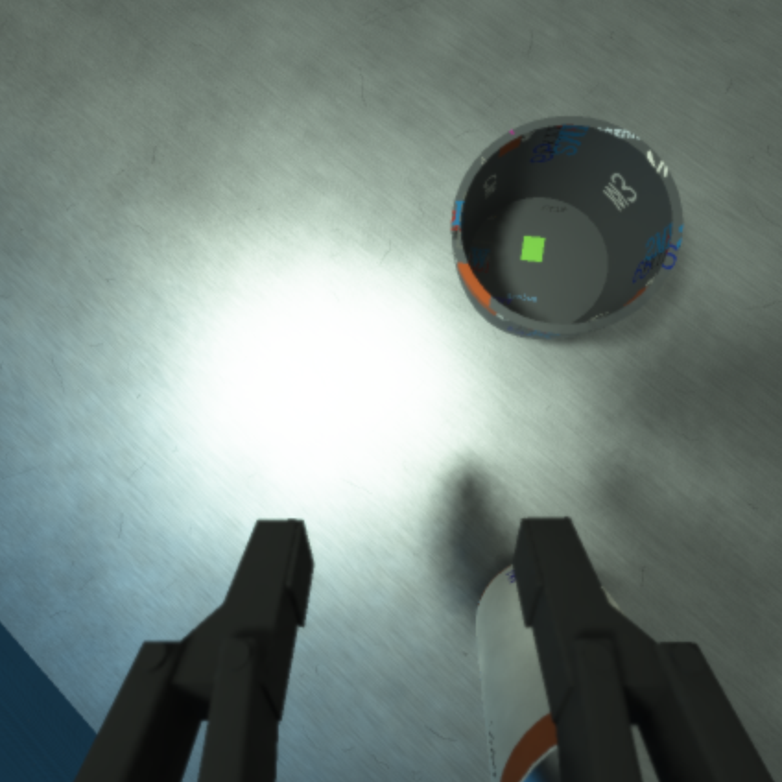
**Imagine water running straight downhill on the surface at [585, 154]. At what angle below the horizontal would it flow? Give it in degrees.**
87

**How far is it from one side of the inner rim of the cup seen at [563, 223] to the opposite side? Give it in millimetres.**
77

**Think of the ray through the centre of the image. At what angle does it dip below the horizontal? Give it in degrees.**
83

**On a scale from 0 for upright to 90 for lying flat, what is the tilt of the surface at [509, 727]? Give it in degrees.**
0

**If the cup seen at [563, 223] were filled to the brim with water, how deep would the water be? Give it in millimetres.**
57

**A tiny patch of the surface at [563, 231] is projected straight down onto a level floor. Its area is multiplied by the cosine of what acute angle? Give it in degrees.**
0

